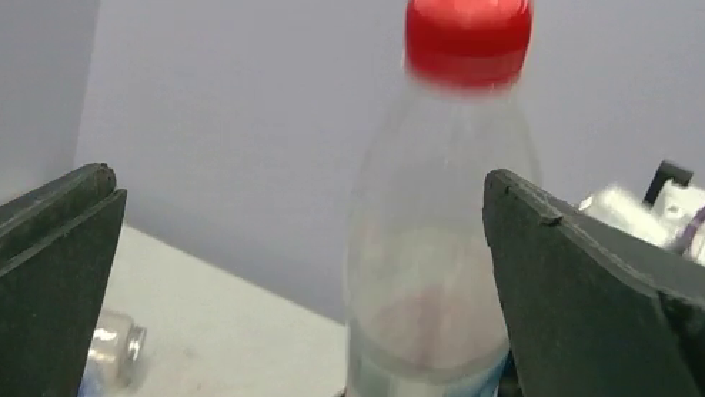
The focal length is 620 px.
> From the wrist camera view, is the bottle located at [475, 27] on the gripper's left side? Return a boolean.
False
